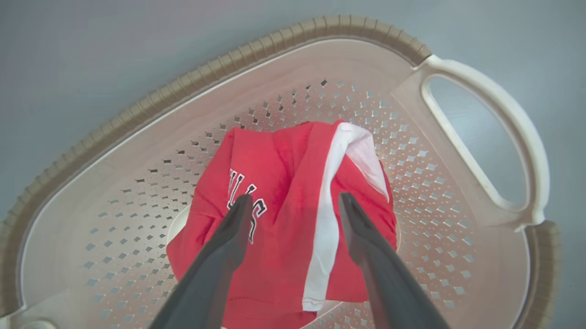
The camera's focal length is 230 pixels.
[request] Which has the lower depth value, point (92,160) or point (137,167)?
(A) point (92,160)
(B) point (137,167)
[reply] A
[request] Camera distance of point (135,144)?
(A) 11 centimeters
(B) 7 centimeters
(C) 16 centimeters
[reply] A
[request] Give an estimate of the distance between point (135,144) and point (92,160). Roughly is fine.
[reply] 2 centimeters
